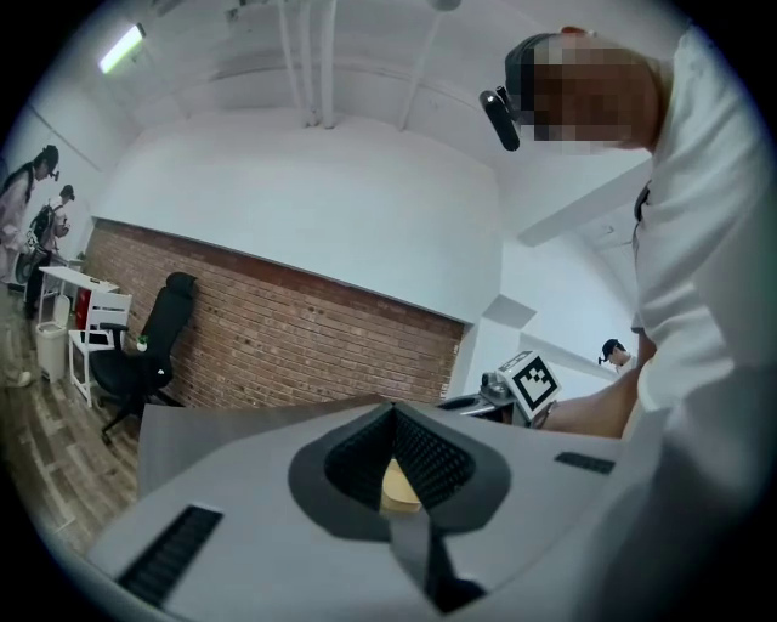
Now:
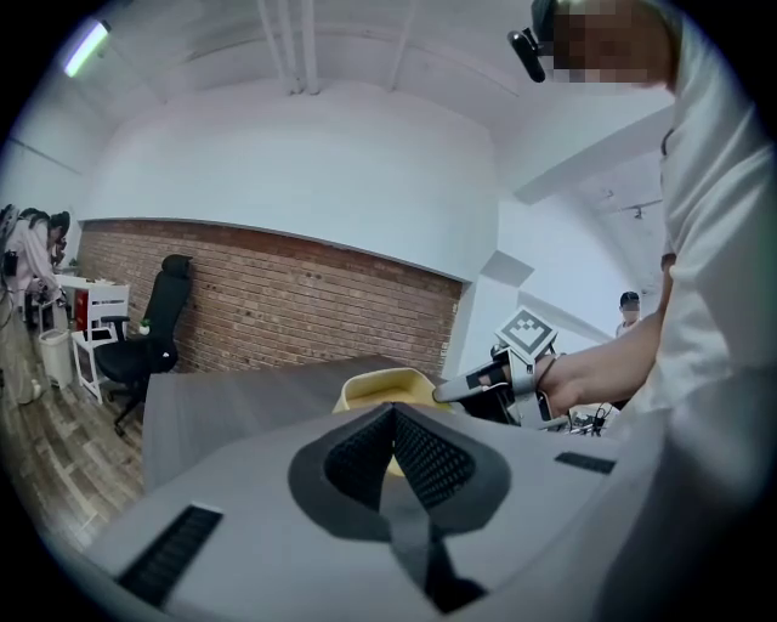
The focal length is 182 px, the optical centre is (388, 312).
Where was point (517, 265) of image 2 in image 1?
[520, 308]
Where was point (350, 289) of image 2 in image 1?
[351, 327]
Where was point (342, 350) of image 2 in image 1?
[340, 387]
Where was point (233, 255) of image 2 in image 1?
[237, 281]
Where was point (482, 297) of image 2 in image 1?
[484, 339]
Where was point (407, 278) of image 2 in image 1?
[409, 318]
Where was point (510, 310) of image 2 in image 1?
[511, 351]
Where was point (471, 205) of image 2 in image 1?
[475, 247]
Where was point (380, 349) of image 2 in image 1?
[378, 388]
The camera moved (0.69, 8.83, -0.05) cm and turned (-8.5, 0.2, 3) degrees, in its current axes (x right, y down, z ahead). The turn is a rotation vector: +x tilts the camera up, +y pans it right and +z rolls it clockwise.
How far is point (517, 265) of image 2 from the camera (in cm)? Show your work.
Same point in image 1: (520, 308)
Lens distortion: too large to triangulate
Depth by eye ≈ 111.6 cm
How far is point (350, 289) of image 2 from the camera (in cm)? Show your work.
Same point in image 1: (351, 327)
Lens distortion: small
Corrected for the turn = (351, 327) rotated by (8.5, -0.2, -3) degrees = (351, 302)
Parallax in y = 302 − 289 = 13 px
Pixels from centre = 302 − 312 = -10 px
Depth = (focal length × move down − pixels from centre × move ahead) / parallax = (182 × 8.83 − (-10) × (-0.05)) / 13 = (1607.06 − 0.5) / 13 = 1606.56 / 13 = 123.6 cm
